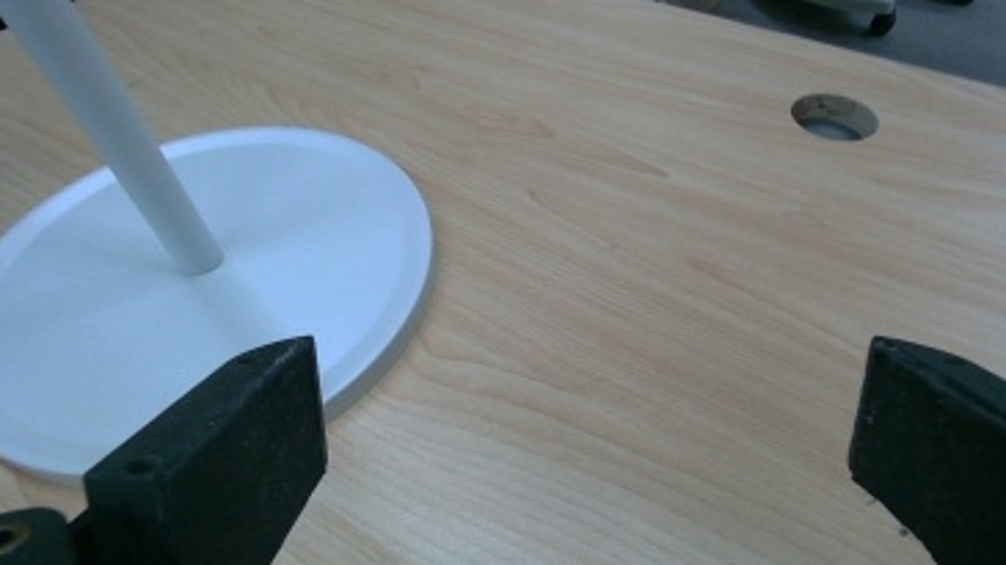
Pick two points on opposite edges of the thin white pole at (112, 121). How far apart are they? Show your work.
Actual size ≈ 1.7 cm
Endpoints: (92, 136), (132, 107)
Size in pixels = √((132 - 92)² + (136 - 107)²) = 49 px
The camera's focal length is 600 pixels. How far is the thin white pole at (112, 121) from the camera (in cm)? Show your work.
Depth = focal length · actual size / size in pixels = 600 · 1.7 / 49 = 20.8 cm
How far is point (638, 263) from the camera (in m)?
0.28
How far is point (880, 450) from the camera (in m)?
0.09
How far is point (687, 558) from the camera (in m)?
0.20
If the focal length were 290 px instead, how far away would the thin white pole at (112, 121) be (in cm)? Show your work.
Depth = focal length · actual size / size in pixels = 290 · 1.7 / 49 = 10.1 cm
